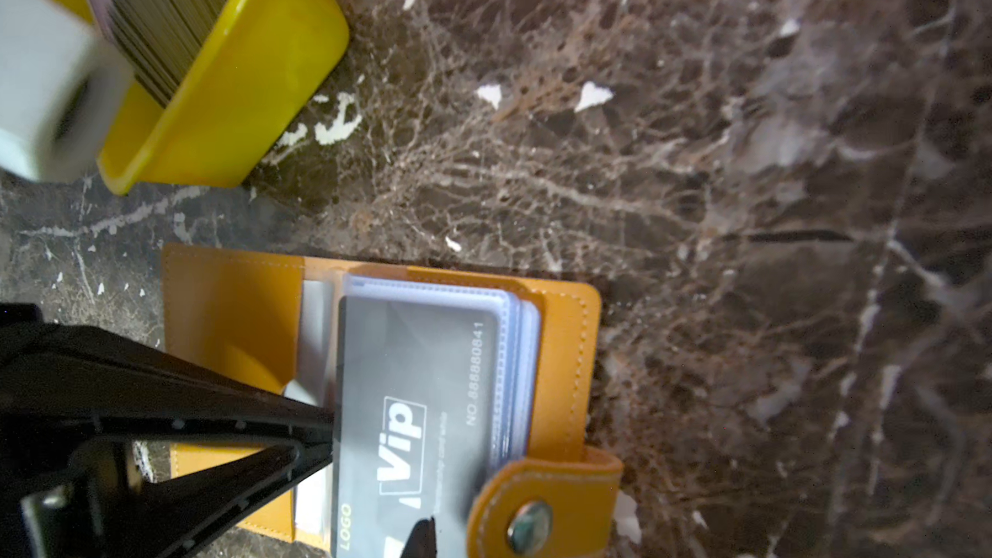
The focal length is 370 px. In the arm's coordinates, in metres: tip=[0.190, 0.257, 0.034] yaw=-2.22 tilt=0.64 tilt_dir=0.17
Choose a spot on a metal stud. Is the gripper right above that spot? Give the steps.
Metal stud: at (529, 528)
Going straight down, the gripper lands at: (472, 519)
Error right in the picture ≈ 0.019 m
Error up in the picture ≈ 0.008 m (measured parallel to the ground, though from here the point appears below the landing spot)
Picture right, in the arm's axes = (cos(yaw), sin(yaw)) = (cos(-2.22), sin(-2.22)) = (-0.605, -0.797)
Picture up, in the arm's axes = (-sin(yaw), cos(yaw)) = (0.797, -0.605)
Move = error right · picture right + error up · picture up = 0.019 · (-0.605, -0.797) + 0.008 · (0.797, -0.605) = (-0.005, -0.020) m
Goal = tip + move = (0.190, 0.257) + (-0.005, -0.020) = (0.185, 0.237) m
Length of the move = √((-0.005)² + (-0.020)²) = 0.021 m
Lined up (within 0.02 m)? 0.021 ≥ 0.02, so no
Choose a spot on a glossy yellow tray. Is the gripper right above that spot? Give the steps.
Glossy yellow tray: at (253, 109)
Going straight down, the gripper lands at: (472, 519)
Error right in the picture ≈ -0.073 m
Error up in the picture ≈ 0.116 m
Picture right, in the arm's axes = (cos(yaw), sin(yaw)) = (cos(-2.22), sin(-2.22)) = (-0.605, -0.797)
Picture up, in the arm's axes = (-sin(yaw), cos(yaw)) = (0.797, -0.605)
Move = error right · picture right + error up · picture up = -0.073 · (-0.605, -0.797) + 0.116 · (0.797, -0.605) = (0.137, -0.012) m
Goal = tip + move = (0.190, 0.257) + (0.137, -0.012) = (0.327, 0.245) m
Length of the move = √(0.137² + (-0.012)²) = 0.138 m
Lined up (within 0.02 m)? 0.138 ≥ 0.02, so no
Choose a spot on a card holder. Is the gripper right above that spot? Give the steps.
Card holder: at (225, 327)
Going straight down, the gripper lands at: (472, 519)
Error right in the picture ≈ -0.103 m
Error up in the picture ≈ 0.048 m
Picture right, in the arm's axes = (cos(yaw), sin(yaw)) = (cos(-2.22), sin(-2.22)) = (-0.605, -0.797)
Picture up, in the arm's axes = (-sin(yaw), cos(yaw)) = (0.797, -0.605)
Move = error right · picture right + error up · picture up = -0.103 · (-0.605, -0.797) + 0.048 · (0.797, -0.605) = (0.101, 0.053) m
Goal = tip + move = (0.190, 0.257) + (0.101, 0.053) = (0.291, 0.310) m
Length of the move = √(0.101² + 0.053²) = 0.114 m
Lined up (within 0.02 m)? 0.114 ≥ 0.02, so no
